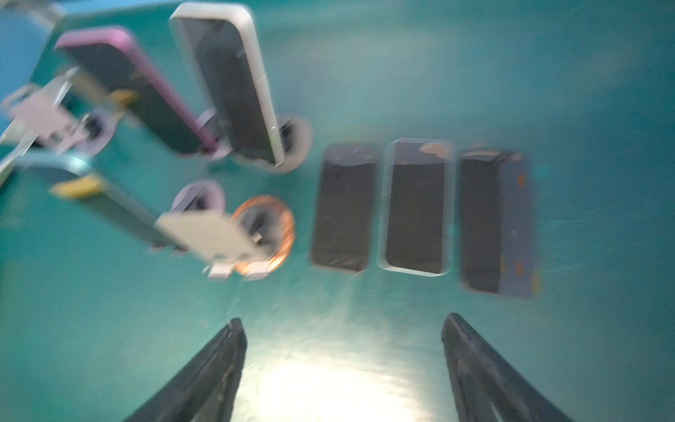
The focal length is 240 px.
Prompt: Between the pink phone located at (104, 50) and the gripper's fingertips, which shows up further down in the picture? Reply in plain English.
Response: The gripper's fingertips are further down in the picture.

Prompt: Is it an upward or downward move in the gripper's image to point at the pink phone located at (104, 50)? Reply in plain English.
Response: That's a move up.

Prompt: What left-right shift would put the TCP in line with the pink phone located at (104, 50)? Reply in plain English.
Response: I'd say 20.3cm to the left.

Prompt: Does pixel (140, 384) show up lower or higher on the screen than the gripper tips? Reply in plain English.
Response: Pixel (140, 384) is lower in the image.

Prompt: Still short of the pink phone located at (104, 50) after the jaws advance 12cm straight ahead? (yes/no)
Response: Yes

